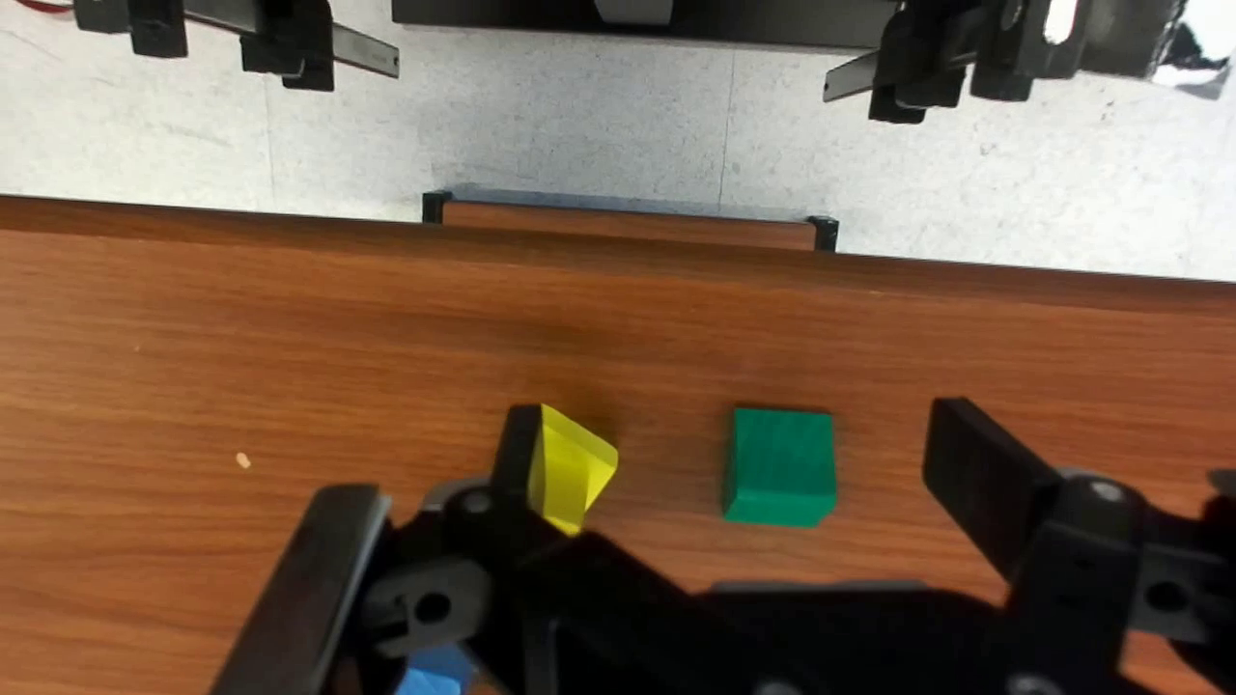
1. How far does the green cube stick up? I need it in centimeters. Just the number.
2.2
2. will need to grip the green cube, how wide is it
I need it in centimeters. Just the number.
3.0
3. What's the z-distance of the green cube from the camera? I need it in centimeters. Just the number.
20.5
